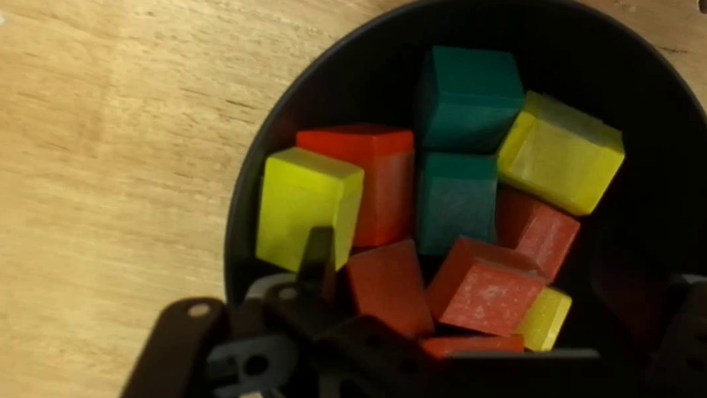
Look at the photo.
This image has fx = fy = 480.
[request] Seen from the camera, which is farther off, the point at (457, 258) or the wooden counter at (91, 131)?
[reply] the wooden counter at (91, 131)
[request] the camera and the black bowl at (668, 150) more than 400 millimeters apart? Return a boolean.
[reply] false
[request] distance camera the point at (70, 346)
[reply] about 214 millimeters
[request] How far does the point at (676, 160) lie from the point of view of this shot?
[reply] about 171 millimeters
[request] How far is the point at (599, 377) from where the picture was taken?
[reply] about 87 millimeters
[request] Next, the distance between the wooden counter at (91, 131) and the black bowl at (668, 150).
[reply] about 223 millimeters
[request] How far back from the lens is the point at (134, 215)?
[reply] about 209 millimeters
